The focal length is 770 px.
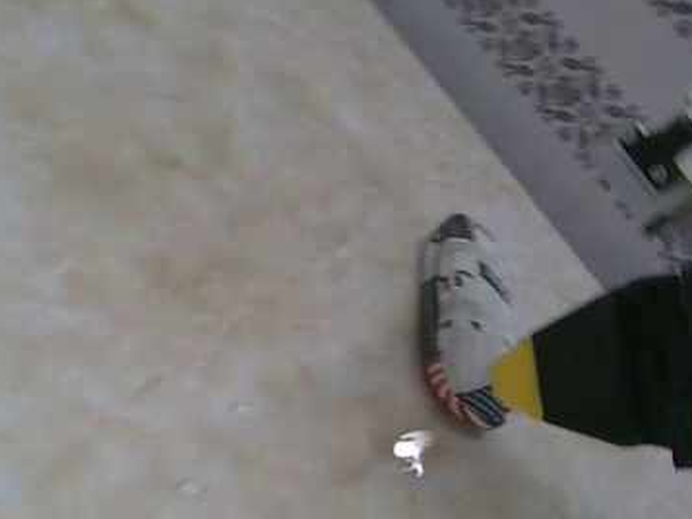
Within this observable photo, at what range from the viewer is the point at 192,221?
0.401 metres

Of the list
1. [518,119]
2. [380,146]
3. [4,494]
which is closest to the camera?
[4,494]

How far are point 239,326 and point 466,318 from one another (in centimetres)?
13.9

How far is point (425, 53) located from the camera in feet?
2.645

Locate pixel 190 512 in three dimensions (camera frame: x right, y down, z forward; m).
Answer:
(-0.061, 0.100, 0.294)

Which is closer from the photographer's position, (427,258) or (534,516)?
(534,516)

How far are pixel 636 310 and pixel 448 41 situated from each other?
55.3 centimetres

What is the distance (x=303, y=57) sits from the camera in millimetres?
602

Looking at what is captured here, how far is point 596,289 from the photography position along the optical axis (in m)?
0.678

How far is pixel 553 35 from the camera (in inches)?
28.98

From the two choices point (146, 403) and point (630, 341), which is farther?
point (146, 403)

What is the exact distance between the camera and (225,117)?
482 mm

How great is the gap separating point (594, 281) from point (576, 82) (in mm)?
190

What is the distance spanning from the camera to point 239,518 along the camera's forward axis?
1.007ft

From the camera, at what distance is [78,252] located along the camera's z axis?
339mm

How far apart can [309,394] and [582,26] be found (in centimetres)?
50.2

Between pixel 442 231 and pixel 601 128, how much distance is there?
0.962ft

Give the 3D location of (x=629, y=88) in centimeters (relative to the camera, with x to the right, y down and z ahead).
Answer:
(25.3, -15.3, 70.7)

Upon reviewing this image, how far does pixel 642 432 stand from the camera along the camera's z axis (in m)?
0.287

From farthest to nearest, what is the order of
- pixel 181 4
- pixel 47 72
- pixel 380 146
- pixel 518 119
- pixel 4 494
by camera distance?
1. pixel 518 119
2. pixel 380 146
3. pixel 181 4
4. pixel 47 72
5. pixel 4 494

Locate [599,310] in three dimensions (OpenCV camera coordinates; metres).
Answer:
(0.095, 0.020, 0.294)

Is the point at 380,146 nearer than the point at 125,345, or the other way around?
the point at 125,345

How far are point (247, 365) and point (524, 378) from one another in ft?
0.424
